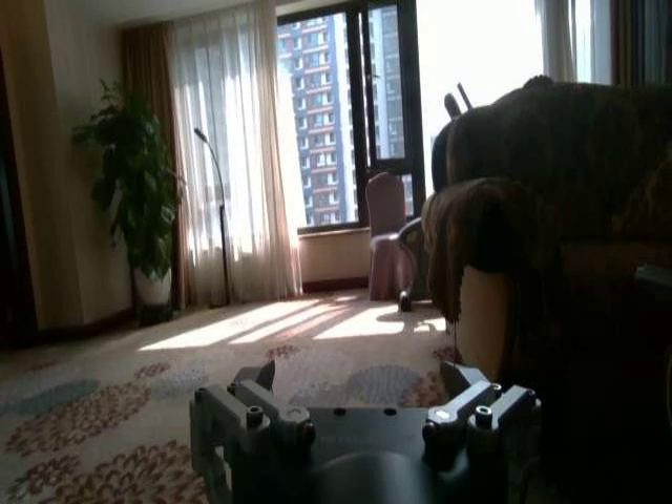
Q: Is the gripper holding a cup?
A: No, it isn't.
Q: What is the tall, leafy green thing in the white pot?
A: A potted plant
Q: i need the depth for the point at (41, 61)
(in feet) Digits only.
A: 9.3
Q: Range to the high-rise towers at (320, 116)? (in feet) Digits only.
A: 12.2
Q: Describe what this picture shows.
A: A robot gripper faces a sunlit carpeted room with a potted plant, sheer curtains, a covered chair by the window and a dark sofa on the right.
